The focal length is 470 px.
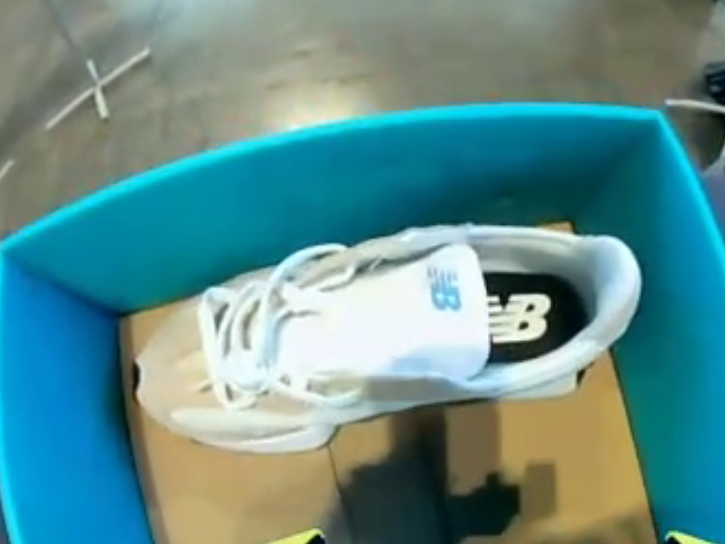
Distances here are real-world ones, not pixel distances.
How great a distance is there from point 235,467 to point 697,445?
292 millimetres

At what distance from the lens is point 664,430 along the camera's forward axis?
0.236 metres

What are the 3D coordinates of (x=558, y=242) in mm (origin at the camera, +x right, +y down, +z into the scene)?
(101, -18, 230)

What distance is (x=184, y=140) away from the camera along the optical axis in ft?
4.484

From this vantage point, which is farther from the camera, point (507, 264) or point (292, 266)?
point (507, 264)

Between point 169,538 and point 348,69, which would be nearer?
point 169,538

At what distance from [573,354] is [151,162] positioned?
143.5 cm

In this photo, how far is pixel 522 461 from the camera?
0.894ft

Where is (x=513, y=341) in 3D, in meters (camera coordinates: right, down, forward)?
(0.088, 0.040, 0.257)

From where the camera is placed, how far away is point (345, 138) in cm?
21.1

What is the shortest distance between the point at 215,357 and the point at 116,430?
0.126 metres

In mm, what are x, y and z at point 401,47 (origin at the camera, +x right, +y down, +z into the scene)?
(82, -786, 1498)

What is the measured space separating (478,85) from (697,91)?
97.8 centimetres

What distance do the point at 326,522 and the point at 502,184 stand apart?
0.238 m

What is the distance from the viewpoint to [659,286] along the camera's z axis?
0.765ft

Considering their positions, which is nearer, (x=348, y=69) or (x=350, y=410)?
(x=350, y=410)

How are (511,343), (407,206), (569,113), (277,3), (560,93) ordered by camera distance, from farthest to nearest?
1. (277,3)
2. (560,93)
3. (407,206)
4. (511,343)
5. (569,113)

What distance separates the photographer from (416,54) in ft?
4.860

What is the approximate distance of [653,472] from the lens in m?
0.248

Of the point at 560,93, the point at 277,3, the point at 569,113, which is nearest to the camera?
the point at 569,113

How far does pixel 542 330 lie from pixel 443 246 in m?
0.088

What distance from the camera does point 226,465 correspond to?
281 millimetres

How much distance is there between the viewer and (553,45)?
152.2cm
